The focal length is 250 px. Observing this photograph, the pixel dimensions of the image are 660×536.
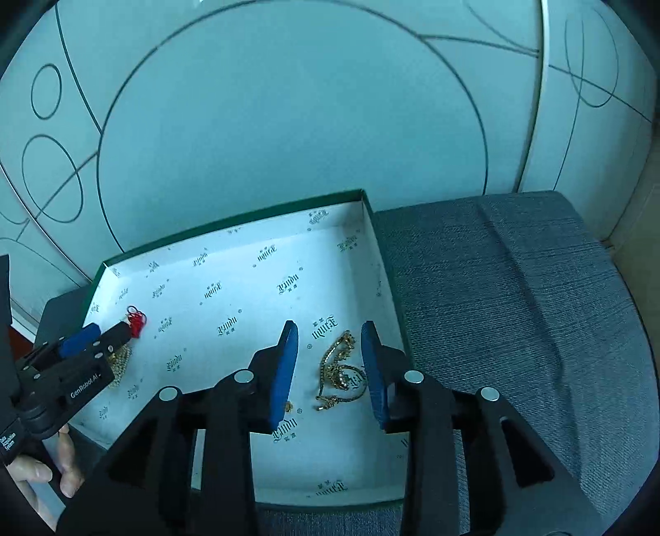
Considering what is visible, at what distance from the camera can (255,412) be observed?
0.064m

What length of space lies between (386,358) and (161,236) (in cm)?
30.6

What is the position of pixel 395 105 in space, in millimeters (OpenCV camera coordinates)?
(58, -143, 187)

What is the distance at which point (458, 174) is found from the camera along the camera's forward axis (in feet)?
0.816

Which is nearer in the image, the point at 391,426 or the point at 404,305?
the point at 391,426

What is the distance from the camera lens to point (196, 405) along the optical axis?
0.064 meters

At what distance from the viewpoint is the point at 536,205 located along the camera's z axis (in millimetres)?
204

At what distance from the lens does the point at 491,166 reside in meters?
0.240

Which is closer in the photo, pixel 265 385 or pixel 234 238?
pixel 265 385

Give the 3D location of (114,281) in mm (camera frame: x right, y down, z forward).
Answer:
(-281, 20, 243)

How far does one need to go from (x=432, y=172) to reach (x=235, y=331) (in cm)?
24.6

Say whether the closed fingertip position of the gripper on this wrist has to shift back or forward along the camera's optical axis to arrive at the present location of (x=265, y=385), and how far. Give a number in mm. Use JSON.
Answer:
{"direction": "back", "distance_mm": 55}

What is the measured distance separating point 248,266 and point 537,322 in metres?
0.241

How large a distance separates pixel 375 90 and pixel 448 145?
9.8 centimetres

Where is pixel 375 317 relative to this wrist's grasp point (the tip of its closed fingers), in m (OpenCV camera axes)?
(0.030, -0.002, 0.037)

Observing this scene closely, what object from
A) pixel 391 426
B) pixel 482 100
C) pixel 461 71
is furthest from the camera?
pixel 482 100

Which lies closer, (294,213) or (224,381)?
(224,381)

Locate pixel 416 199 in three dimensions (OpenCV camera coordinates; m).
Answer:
(0.098, -0.077, 0.272)

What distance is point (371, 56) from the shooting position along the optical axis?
0.151m

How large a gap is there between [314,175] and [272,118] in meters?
0.071

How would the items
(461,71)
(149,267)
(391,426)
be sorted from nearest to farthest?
(391,426), (461,71), (149,267)

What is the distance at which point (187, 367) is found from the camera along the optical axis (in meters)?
0.166

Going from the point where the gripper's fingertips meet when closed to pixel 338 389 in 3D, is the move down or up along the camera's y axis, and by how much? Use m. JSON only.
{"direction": "down", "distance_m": 0.039}

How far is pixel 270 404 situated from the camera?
0.068 meters

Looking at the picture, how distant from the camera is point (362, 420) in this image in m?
0.128

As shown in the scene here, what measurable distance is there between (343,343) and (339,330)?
10 millimetres

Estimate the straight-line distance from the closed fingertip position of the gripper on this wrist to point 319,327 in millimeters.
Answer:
42
